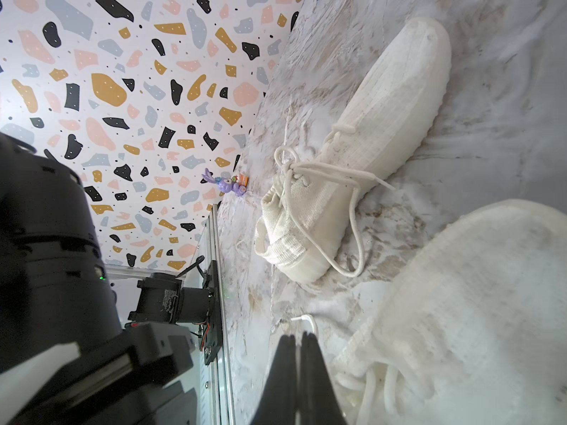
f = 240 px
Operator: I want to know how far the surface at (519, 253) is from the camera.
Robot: 9.6 centimeters.
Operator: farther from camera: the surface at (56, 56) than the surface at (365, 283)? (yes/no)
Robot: Yes.
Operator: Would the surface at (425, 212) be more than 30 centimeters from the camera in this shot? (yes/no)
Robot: No.
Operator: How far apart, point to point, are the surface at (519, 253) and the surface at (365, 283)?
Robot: 11.3 centimeters.
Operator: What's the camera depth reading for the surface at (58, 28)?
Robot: 48.4 centimeters.
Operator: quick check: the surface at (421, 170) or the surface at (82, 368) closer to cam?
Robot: The surface at (82, 368).
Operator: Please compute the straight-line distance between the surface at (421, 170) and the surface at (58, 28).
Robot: 68.7 centimeters.
